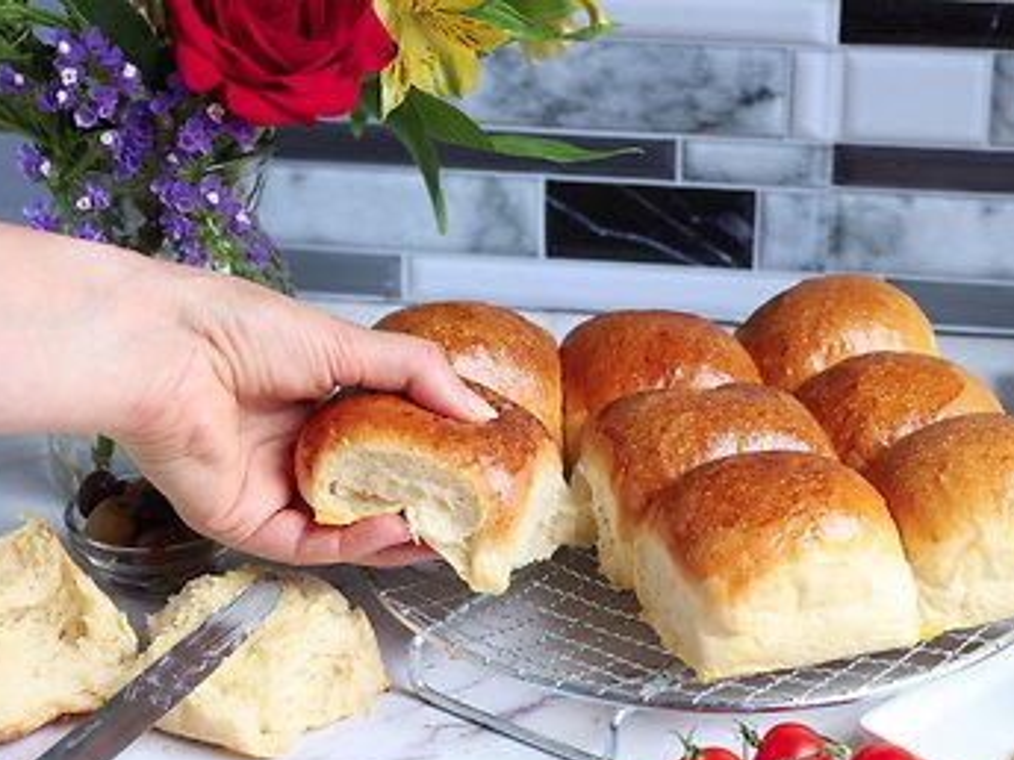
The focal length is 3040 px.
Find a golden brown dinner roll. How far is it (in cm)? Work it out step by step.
Pixel: (773, 567)
Edge pixels: (635, 558), (909, 575)
Span in pixels = √((909 - 635)² + (575 - 558)²) = 275 px
Real span ≈ 7.4 cm
Depth = focal length × real span / span in pixels = 3040 × 7.4 / 275 = 81.8 cm
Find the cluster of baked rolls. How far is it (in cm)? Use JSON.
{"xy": [729, 475], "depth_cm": 83.4}
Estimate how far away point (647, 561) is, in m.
0.842
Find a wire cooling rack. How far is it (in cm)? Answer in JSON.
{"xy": [626, 649], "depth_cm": 86.1}
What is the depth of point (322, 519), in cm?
85.8
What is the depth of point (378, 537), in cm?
85.7
